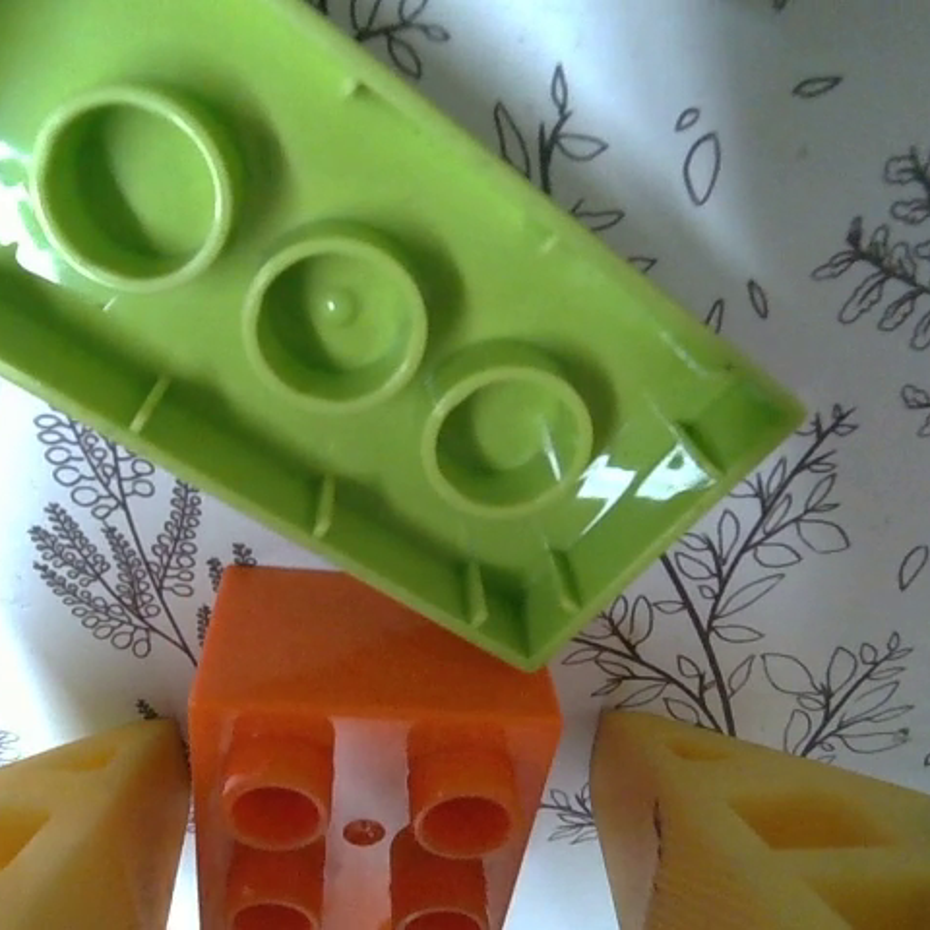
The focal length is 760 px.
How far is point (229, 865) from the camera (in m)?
0.074
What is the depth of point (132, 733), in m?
0.086
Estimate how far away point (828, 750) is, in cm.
9.3
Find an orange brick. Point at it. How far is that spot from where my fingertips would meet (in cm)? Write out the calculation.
Where the fingertips would meet: pixel (389, 752), depth: about 9.3 cm
Orange brick: pixel (374, 756), depth: about 6.8 cm
Forward = object depth - fingertip depth = 6.8 - 9.3 = -2.5 cm
Right of the fingertips: about -0.2 cm
Down from the fingertips: about -0.9 cm
Straight-line distance = sqrt(forward^2 + right^2 + down^2) = sqrt((-2.5)^2 + (-0.2)^2 + (-0.9)^2) = 2.7 cm
